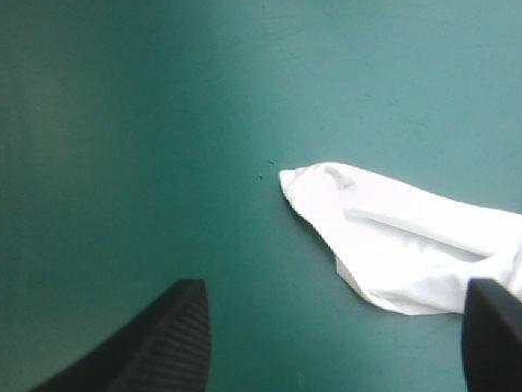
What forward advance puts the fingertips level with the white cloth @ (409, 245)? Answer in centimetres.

approx. 22.5 centimetres

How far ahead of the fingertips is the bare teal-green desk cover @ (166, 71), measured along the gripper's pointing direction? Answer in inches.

approx. 12.1 inches

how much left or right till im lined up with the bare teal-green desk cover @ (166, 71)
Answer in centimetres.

left: 12.5 centimetres

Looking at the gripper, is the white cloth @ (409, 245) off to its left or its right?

right

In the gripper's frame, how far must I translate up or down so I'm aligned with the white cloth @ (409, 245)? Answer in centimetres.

down: 10.3 centimetres

